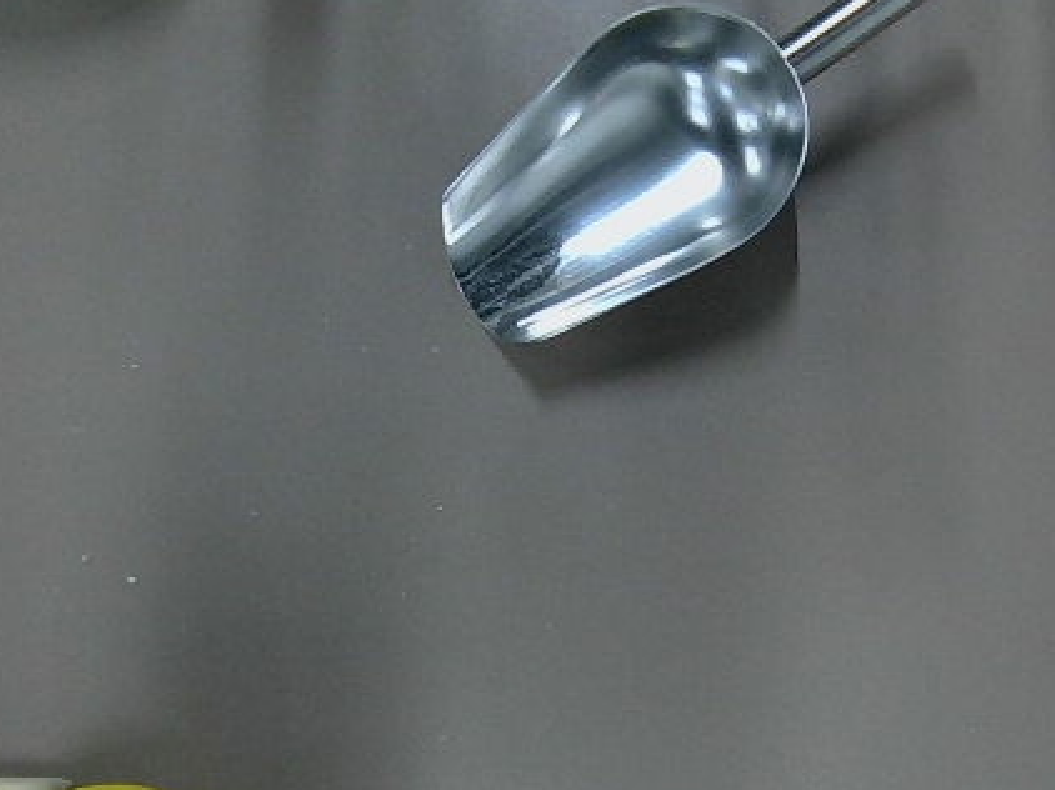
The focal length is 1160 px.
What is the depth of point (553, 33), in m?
0.474
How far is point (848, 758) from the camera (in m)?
0.437
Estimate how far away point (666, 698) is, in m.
0.437
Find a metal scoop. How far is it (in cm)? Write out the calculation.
Location: (658, 156)
Opposite edges: (636, 16), (794, 183)
Apparent span = √((794 − 636)² + (183 − 16)²) = 230 px
Real span ≈ 8.8 cm
Depth = focal length × real span ÷ apparent span = 1160 × 8.8 ÷ 230 = 44.4 cm
